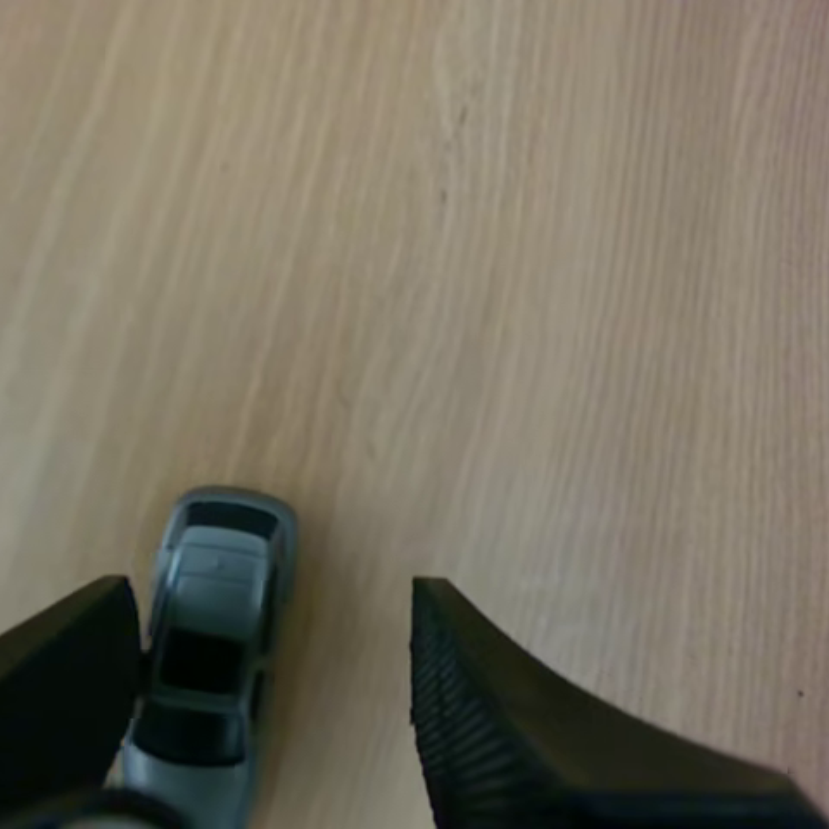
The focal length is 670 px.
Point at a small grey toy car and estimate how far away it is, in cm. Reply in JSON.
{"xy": [225, 570], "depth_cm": 12.4}
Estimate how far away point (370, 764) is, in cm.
14.2
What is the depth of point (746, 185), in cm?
17.6
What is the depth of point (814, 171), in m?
0.180
